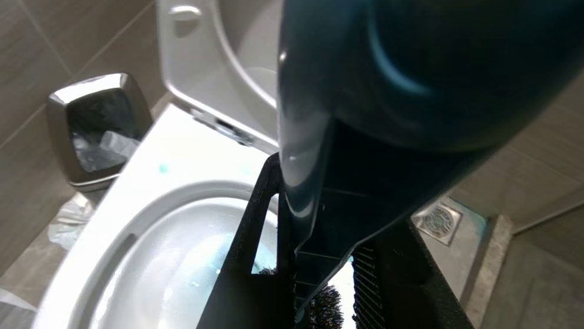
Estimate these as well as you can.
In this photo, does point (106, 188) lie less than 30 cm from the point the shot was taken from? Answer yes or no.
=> no
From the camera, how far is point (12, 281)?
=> 84.0 cm
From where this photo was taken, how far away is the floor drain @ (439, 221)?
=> 95.9 cm
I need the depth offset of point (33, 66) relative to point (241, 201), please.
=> 9.7 cm
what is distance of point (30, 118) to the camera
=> 72.8 cm
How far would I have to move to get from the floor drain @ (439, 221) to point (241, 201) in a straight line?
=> 59.1 cm
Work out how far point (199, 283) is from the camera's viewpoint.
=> 63.4 cm
